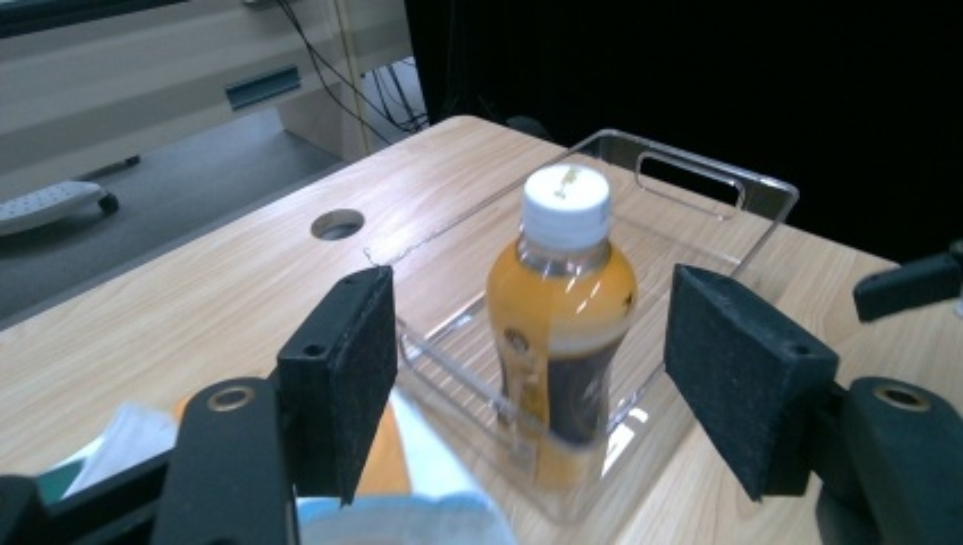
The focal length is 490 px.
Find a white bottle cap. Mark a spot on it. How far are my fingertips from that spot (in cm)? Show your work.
Where the fingertips would meet: pixel (527, 300), depth ≈ 11.2 cm
White bottle cap: pixel (566, 205), depth ≈ 16.0 cm
Ahead = object depth - fingertip depth = 16.0 - 11.2 = 4.8 cm
Right of the fingertips ≈ 1.7 cm
Down from the fingertips ≈ -2.8 cm
Distance = √(ahead² + right² + down²) = √(4.8² + 1.7² + (-2.8)²) = 5.8 cm
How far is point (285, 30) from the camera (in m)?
1.33
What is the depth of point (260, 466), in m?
0.05
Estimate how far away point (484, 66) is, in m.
1.46
